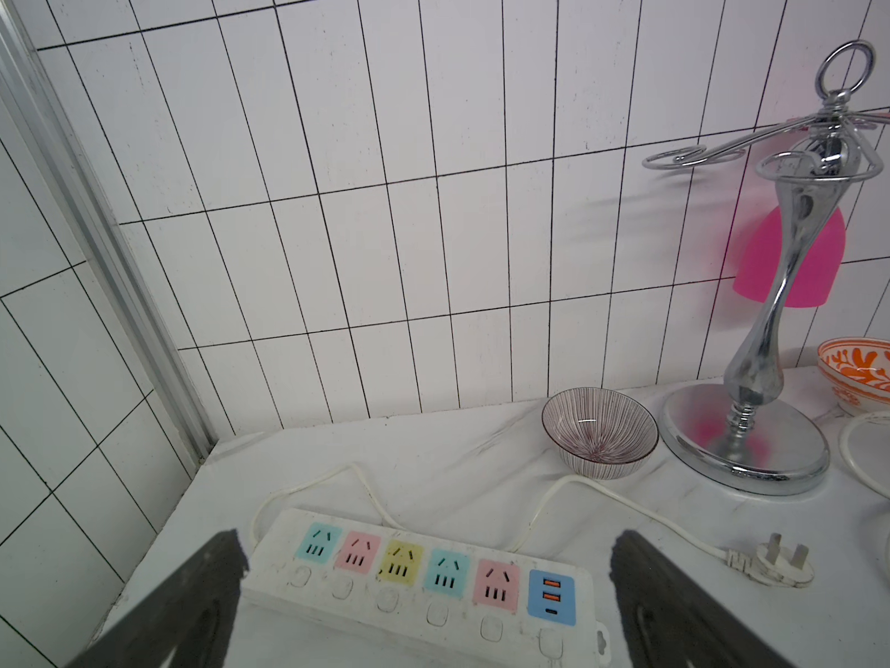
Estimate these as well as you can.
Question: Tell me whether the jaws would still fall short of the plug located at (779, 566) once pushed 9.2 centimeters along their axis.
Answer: Yes.

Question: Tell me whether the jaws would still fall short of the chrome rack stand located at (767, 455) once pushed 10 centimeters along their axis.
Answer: Yes.

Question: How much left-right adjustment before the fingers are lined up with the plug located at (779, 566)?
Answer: Right: 10.8 inches.

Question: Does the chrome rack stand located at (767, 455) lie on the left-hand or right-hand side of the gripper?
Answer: Right.

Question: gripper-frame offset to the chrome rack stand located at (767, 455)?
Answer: Right: 13.6 inches / down: 7.0 inches / forward: 8.5 inches.

